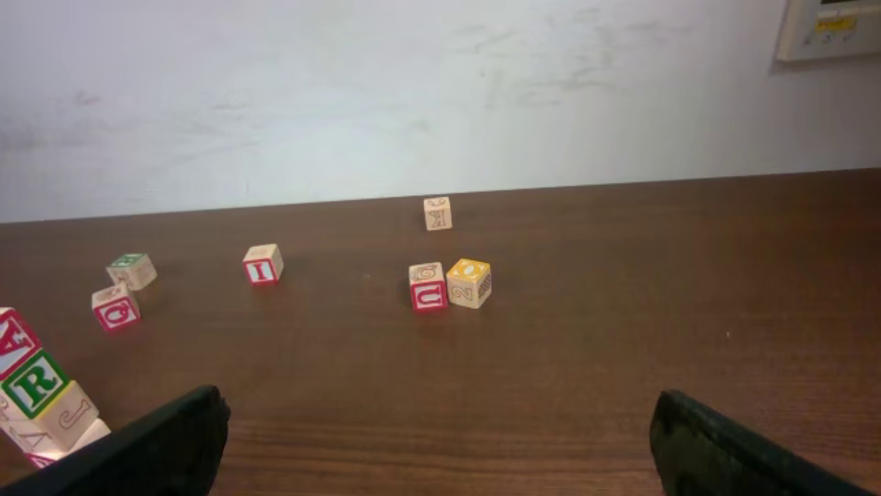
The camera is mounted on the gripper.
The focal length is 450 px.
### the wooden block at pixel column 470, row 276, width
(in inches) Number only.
1.5

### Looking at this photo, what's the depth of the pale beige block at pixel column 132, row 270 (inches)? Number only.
18.9

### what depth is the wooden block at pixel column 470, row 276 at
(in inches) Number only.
15.4

